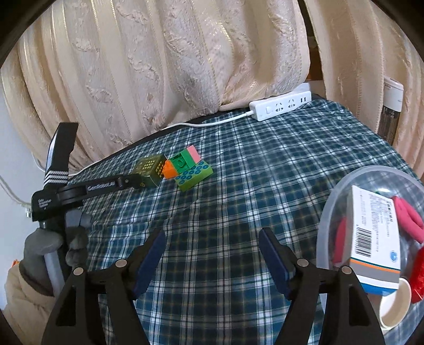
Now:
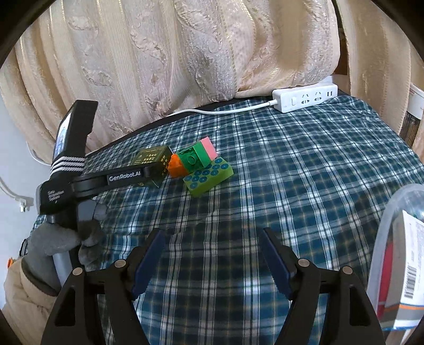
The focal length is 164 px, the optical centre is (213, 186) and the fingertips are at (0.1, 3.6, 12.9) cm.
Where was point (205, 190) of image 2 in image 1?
[191, 186]
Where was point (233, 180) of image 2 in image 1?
[212, 177]
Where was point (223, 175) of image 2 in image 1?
[204, 173]
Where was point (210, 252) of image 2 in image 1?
[193, 228]
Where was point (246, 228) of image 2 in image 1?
[220, 209]
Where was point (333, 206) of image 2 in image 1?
[292, 190]
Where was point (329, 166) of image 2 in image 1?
[291, 160]
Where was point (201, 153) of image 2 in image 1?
[187, 157]
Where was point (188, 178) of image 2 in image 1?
[178, 177]
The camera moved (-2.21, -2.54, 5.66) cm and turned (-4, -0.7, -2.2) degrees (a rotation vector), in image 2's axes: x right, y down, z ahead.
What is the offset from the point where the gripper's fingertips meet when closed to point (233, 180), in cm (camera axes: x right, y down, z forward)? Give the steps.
Match in image 1: (212, 177)
Lens distortion: small
Without the rotation = (212, 177) rotated by (4, 0.7, 2.2) degrees = (215, 165)
Shift in x = 215 - 233 = -18 px
Pixels from centre = 215 - 213 = 2 px
Depth = (focal length * move right - pixels from centre * move ahead) / shift = (164 * (-2.21) - 2 * 5.66) / (-18) = (-362.44 - 11.32) / (-18) = -373.76 / (-18) = 20.8 cm
Right of the camera = (x - centre x) * depth / focal length = (233 - 213) * 20.8 / 164 = 2.5 cm
Down from the camera = (y - centre y) * depth / focal length = (180 - 186) * 20.8 / 164 = -0.8 cm
Offset = (right, down, depth) - fingertips = (2.5, -0.8, 20.8) - (0.1, 3.6, 12.9) = (2.4, -4.4, 7.9) cm
Would closing now pinch that exact spot? no
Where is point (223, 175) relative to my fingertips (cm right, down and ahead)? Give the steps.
Match in image 1: (204, 173)
Lens distortion: too large to triangulate
Estimated depth ≈ 20.3 cm
Right of the camera = (x - centre x) * depth / focal length = (223 - 213) * 20.3 / 164 = 1.2 cm
Down from the camera = (y - centre y) * depth / focal length = (175 - 186) * 20.3 / 164 = -1.4 cm
Offset = (right, down, depth) - fingertips = (1.2, -1.4, 20.3) - (0.1, 3.6, 12.9) = (1.1, -5.0, 7.4) cm
Would closing now pinch that exact spot? no
